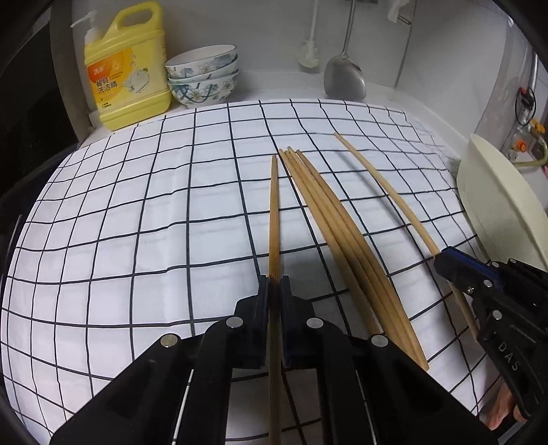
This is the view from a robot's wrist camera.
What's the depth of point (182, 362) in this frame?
6.0 centimeters, roughly.
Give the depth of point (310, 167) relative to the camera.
It's about 20.2 centimeters away.
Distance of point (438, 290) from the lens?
Looks like 13.2 centimeters.
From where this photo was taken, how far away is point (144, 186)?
About 17.9 centimeters.
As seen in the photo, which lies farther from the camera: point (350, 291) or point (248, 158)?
Point (248, 158) is deeper.
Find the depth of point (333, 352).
Estimated at 6.1 centimeters.
